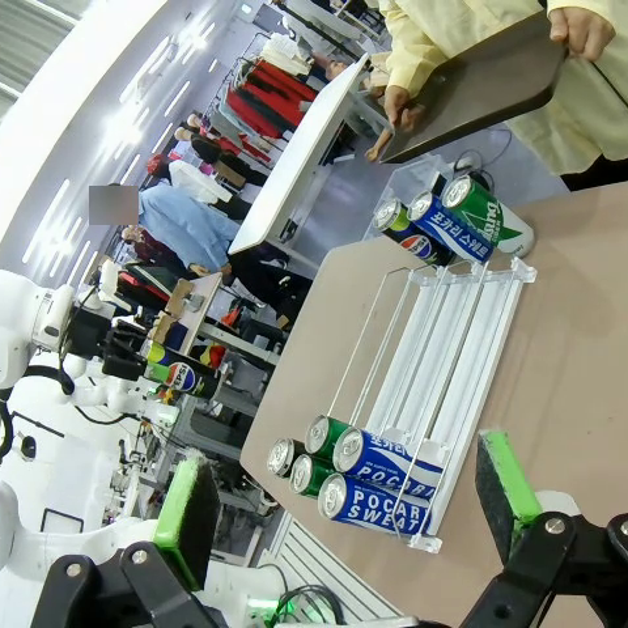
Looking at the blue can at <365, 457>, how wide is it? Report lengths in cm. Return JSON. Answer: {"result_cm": 5.1}
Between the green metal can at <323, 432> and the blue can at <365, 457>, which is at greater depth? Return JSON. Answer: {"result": "green metal can"}
